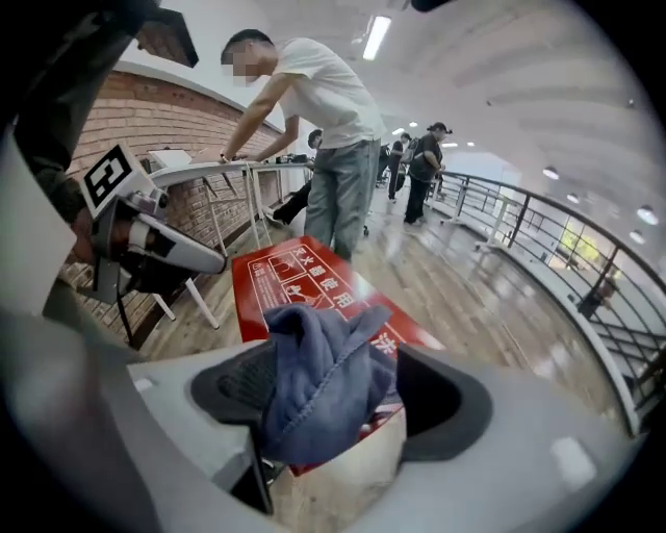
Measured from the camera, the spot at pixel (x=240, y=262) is 29.1 cm away.
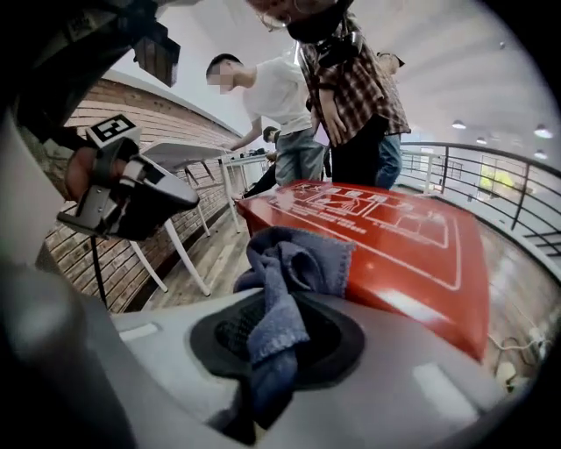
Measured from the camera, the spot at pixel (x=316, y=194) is 20.6 cm away.
